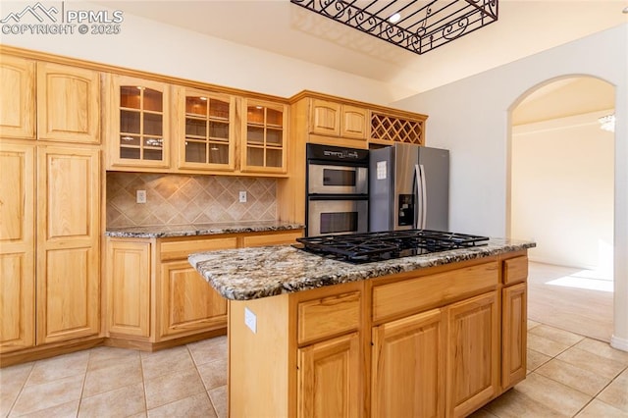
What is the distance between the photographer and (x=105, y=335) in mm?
2439

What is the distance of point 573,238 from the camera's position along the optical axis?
17.9 ft

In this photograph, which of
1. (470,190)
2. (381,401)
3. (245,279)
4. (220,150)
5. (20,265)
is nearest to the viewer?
(245,279)

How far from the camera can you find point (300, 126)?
311 centimetres

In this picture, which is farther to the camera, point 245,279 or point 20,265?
point 20,265

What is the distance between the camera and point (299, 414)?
1049 millimetres

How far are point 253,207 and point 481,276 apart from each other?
2.41m

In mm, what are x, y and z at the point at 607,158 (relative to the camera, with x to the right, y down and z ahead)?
(4861, -836, 5047)

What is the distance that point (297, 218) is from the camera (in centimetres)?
312

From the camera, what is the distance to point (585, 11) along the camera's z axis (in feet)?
10.3

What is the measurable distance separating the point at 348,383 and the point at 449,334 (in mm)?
615

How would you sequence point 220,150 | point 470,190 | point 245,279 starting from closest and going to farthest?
point 245,279 < point 220,150 < point 470,190

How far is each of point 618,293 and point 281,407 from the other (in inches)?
117

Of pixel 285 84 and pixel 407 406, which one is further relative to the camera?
pixel 285 84

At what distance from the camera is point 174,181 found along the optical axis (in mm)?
2988

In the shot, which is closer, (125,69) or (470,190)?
(125,69)

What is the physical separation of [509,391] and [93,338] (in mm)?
3037

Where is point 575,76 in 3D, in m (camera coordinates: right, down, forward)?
(2.31, -1.18, 2.70)

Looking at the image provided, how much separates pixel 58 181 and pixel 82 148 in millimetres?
292

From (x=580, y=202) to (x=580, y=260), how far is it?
1.02 meters

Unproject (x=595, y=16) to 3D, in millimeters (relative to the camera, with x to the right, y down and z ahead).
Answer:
(2942, -2018, 3193)

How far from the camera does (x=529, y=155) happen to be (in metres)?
6.04

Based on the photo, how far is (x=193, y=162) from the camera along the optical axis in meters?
2.79
